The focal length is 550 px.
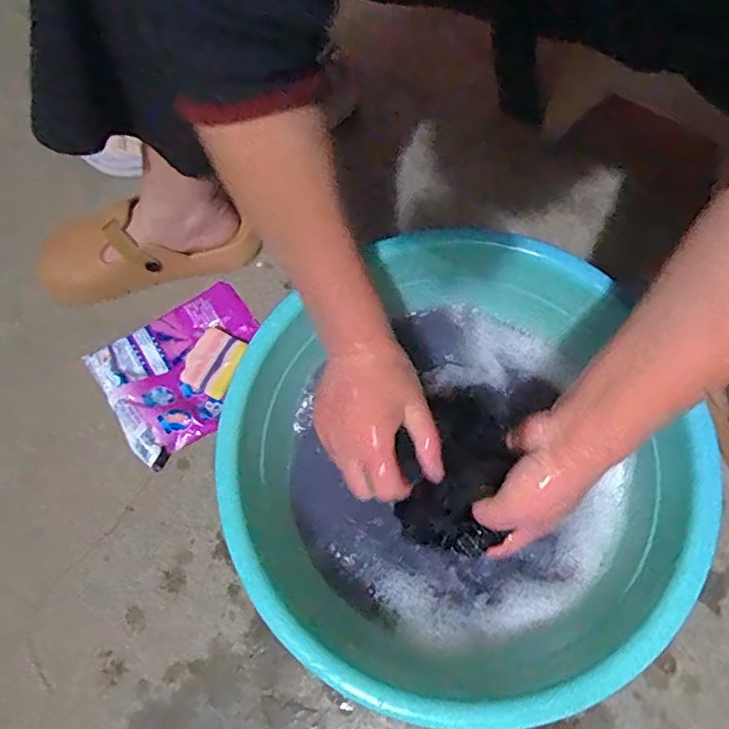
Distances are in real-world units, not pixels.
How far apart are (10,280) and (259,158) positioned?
54.3 cm

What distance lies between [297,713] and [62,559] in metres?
0.278

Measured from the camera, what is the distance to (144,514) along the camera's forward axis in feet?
1.893

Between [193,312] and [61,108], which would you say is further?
[193,312]

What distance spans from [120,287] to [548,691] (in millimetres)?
575

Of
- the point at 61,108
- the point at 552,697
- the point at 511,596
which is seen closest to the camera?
the point at 552,697

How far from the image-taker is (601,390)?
357 millimetres

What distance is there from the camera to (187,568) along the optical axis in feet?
1.819

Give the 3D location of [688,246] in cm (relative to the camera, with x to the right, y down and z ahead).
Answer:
(17.7, -6.5, 30.3)

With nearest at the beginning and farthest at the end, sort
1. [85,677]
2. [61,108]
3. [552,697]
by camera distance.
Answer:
1. [552,697]
2. [61,108]
3. [85,677]

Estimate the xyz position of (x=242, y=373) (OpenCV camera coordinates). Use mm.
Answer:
(-101, 8, 456)

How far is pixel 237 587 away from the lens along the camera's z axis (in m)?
0.548

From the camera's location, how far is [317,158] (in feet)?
1.169

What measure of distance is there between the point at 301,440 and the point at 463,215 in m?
0.351

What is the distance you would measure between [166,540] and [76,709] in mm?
162

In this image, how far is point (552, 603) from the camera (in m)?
0.456

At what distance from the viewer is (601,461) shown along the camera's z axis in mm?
366

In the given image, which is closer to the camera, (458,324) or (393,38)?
(458,324)

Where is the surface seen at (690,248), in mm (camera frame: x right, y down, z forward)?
(178, -63, 301)

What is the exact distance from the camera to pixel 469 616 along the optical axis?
1.511 ft

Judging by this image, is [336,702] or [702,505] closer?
[702,505]

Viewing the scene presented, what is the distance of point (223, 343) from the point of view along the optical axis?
2.019 ft

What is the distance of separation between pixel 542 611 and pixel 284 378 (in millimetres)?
294
